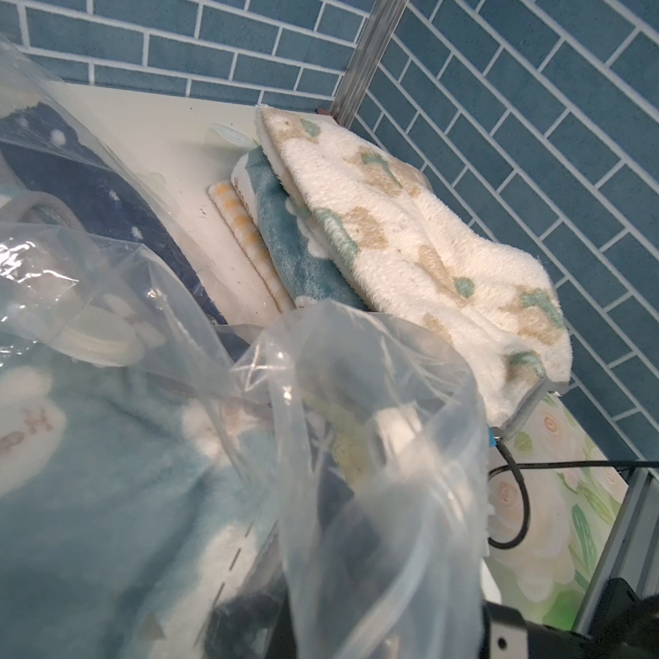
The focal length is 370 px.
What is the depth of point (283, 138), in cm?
32.0
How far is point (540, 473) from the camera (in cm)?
42.4
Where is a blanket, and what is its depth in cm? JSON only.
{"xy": [391, 205], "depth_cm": 32.6}
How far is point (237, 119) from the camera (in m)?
0.505
